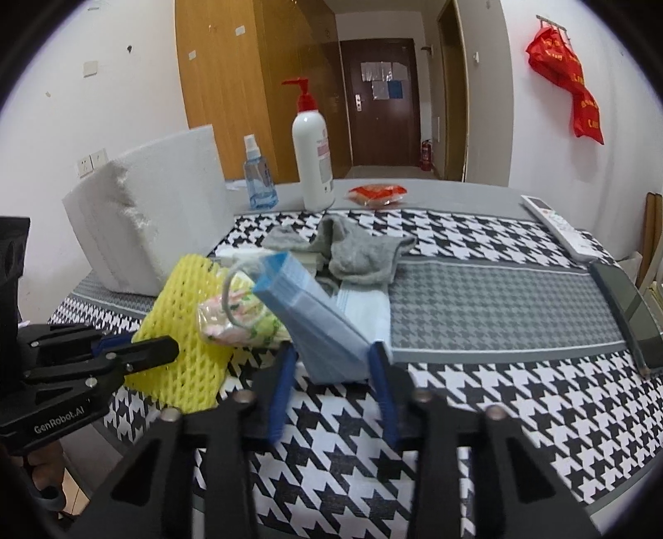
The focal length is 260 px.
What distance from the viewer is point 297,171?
5.118 feet

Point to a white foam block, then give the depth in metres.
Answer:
(153,207), 0.192 metres

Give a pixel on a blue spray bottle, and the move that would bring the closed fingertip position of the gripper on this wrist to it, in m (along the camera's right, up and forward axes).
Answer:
(257, 183), offset (-0.117, 0.191, 0.234)

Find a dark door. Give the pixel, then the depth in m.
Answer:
(379, 100), 2.740 m

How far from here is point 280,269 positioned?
0.314 ft

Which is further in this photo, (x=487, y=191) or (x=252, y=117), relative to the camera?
(x=252, y=117)

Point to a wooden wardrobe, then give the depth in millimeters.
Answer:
(257, 83), 984 millimeters

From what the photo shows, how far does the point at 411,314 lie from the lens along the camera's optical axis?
0.178 metres

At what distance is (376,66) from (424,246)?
11.827 ft

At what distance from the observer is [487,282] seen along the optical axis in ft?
0.633

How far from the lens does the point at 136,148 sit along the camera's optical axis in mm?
154

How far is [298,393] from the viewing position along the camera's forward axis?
138 mm

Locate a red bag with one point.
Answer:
(568, 79)

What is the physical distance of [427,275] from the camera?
0.210 metres

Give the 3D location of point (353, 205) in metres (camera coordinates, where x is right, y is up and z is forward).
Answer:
(0.030, 0.108, 0.348)

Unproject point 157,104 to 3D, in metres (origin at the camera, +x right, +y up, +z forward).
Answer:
(-0.963, 0.981, 0.889)

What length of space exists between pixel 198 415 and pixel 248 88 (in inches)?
58.19

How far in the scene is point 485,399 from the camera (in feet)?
0.380

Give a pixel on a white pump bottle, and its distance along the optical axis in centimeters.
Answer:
[311, 162], 30.0 centimeters

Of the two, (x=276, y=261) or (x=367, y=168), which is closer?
(x=276, y=261)

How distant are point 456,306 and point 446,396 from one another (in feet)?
0.255

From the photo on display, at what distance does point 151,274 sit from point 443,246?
0.982 feet
